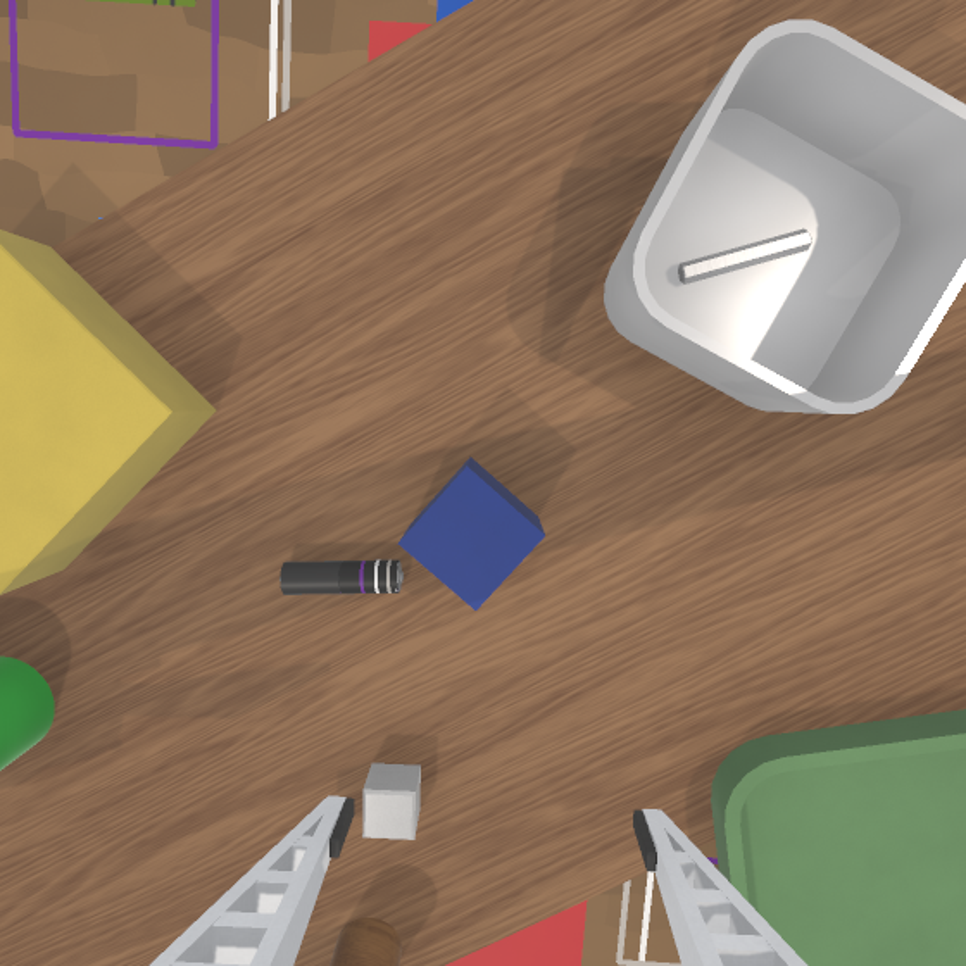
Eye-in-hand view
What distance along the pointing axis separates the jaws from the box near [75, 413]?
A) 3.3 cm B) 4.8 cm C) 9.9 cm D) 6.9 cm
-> C)
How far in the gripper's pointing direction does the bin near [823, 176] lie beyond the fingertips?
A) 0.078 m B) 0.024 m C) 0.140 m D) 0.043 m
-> C)
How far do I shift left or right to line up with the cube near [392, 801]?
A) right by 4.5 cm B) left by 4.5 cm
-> B)
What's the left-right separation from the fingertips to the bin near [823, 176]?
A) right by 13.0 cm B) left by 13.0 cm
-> A)
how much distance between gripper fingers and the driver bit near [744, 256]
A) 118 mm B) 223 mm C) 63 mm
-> B)
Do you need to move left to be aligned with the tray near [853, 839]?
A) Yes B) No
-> B)
